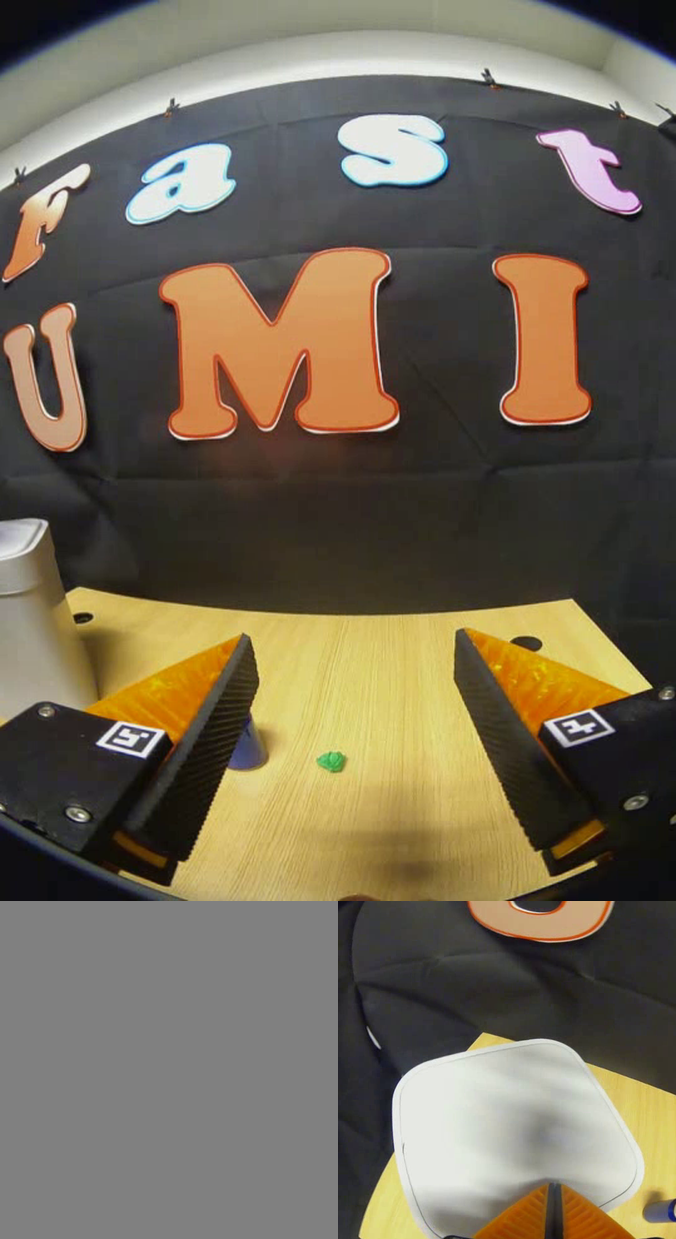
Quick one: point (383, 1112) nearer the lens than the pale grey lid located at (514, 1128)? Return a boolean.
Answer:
False
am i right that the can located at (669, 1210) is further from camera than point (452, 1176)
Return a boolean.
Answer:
True
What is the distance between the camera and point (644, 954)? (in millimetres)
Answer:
267
